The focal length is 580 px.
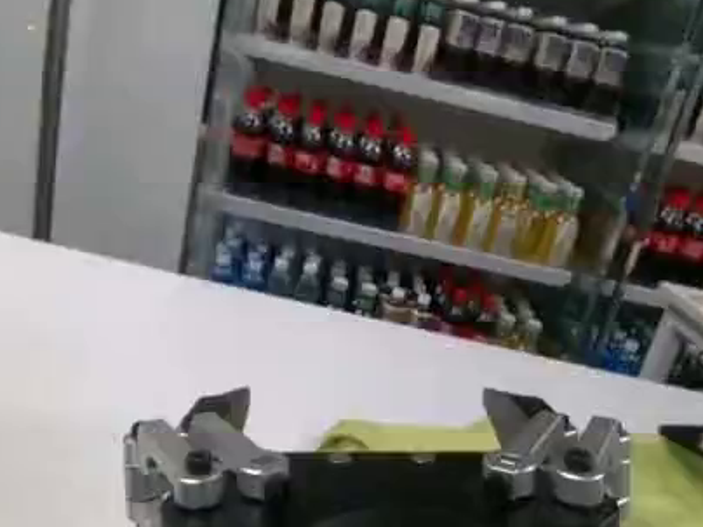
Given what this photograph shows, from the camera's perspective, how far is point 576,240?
143.2 centimetres

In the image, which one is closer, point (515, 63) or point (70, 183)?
point (515, 63)

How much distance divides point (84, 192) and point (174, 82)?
50.0cm

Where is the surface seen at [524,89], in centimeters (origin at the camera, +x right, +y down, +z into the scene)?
(41.0, -41.3, 136.9)

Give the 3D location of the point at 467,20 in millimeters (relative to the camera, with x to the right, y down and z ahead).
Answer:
(260, -550, 1296)

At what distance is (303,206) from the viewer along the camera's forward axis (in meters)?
1.369

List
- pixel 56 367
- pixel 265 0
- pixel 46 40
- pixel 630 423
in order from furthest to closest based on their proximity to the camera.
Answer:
pixel 46 40, pixel 265 0, pixel 630 423, pixel 56 367

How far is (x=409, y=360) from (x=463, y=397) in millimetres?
74

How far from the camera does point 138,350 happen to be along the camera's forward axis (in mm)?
497

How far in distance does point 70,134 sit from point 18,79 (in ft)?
0.775

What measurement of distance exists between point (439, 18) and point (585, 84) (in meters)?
0.380

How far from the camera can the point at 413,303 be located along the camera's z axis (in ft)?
4.734

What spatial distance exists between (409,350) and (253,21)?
0.973 meters

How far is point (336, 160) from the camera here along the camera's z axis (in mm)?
1349

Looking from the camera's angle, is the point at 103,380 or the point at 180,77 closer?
the point at 103,380

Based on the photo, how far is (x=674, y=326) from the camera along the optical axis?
1248 millimetres

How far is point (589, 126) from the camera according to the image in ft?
4.433

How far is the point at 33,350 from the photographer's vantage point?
45.8cm

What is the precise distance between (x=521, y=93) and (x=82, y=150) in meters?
1.414

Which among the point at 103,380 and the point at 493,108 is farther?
the point at 493,108

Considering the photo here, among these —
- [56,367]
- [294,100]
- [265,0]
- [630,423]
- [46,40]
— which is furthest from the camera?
[46,40]

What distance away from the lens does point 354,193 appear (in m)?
1.392

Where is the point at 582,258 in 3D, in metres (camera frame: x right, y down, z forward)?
(0.553, -0.013, 1.395)
